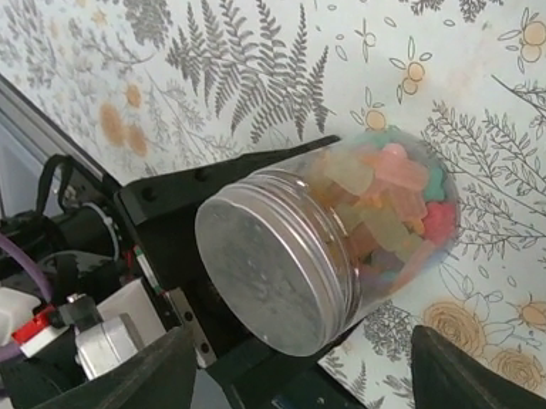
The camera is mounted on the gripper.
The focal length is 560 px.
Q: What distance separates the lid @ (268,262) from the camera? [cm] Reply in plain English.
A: The camera is 24.2 centimeters from the lid @ (268,262).
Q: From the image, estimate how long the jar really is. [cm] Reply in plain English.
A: I'd say 13.1 centimeters.
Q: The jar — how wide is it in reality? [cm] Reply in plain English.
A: About 7.9 centimeters across.
